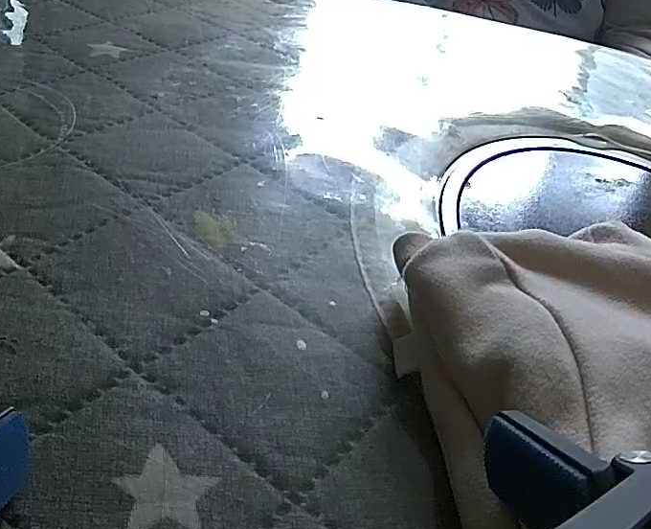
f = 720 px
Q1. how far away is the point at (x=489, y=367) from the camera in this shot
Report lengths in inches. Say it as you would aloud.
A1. seven inches

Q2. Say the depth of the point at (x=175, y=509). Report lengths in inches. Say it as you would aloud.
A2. six inches

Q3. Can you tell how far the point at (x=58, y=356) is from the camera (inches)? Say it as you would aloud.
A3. seven inches

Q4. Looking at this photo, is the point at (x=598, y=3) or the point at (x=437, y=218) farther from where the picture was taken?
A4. the point at (x=598, y=3)

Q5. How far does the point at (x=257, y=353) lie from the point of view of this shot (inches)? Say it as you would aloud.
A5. eight inches

